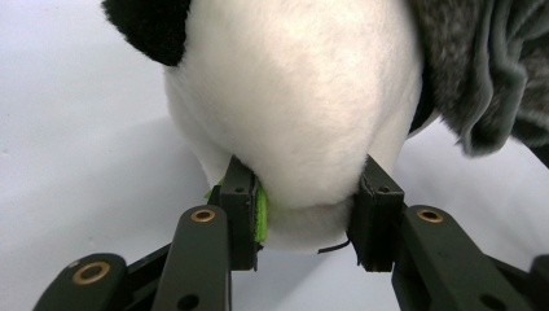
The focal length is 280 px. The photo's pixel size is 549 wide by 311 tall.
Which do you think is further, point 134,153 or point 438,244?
point 134,153

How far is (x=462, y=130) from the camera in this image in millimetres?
137

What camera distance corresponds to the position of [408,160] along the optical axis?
0.277 metres

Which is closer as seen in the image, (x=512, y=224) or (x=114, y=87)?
(x=114, y=87)

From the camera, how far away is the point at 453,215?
268 mm

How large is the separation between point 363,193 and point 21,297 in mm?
141

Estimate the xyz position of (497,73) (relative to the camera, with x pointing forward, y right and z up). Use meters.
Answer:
(0.123, 0.099, 0.036)

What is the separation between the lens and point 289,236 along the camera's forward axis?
0.095 m

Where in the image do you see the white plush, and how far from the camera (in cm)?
(291,97), 7.0 cm

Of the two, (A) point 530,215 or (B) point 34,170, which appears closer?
(B) point 34,170

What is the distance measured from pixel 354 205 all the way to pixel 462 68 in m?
0.084

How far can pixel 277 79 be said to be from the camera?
0.068 m

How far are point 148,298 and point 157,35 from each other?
61 mm

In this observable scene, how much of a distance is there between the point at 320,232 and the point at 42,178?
13.7 cm

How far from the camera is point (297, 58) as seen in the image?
6.7 centimetres

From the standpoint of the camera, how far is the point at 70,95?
16.1cm

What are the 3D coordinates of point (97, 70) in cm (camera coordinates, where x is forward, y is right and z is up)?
(17.5, -11.1, 5.3)

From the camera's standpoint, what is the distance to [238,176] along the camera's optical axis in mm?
83
